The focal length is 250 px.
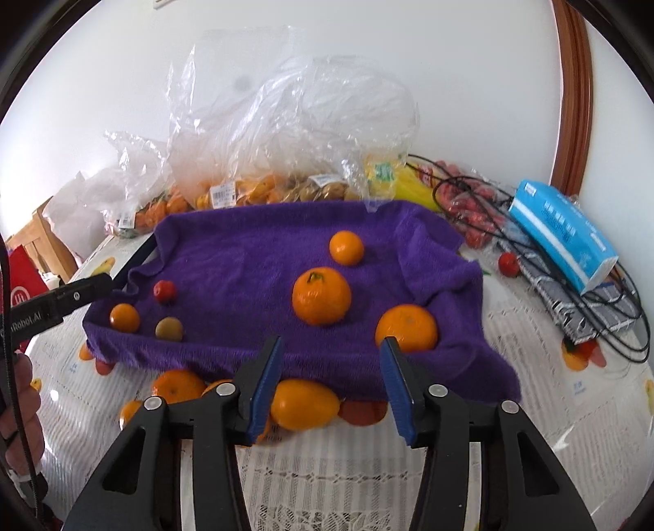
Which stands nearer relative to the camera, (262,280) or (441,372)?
(441,372)

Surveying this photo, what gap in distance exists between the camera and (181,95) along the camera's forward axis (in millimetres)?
163

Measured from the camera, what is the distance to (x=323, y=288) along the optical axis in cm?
17.3

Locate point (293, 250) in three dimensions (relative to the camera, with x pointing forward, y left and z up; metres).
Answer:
(0.269, 0.041, 0.030)

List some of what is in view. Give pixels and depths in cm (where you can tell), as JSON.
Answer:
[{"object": "small red fruit", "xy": [164, 291], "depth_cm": 20.4}, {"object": "purple towel", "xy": [254, 253], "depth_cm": 26.9}, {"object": "blue box", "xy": [564, 233]}, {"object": "loose yellow-orange fruit", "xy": [305, 404], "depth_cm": 12.5}, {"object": "kumquat", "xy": [125, 317], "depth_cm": 17.0}, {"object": "greenish-brown fruit", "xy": [169, 328], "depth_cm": 16.8}]

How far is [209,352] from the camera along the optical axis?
0.14 m

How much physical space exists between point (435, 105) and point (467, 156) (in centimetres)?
11.5

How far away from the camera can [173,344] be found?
14.0cm

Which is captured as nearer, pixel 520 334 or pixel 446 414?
pixel 446 414

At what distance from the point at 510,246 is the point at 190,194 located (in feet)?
1.51

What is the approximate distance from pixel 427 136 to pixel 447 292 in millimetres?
345

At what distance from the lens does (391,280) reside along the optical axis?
0.22 meters

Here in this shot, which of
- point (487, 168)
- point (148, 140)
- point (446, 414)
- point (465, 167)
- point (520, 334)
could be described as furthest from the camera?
point (487, 168)

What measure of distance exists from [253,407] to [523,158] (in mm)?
580

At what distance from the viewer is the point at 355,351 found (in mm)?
173

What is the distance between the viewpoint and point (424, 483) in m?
0.04

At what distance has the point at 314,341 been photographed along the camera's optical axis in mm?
181

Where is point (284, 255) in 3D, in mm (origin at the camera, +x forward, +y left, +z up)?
(263, 50, 24)
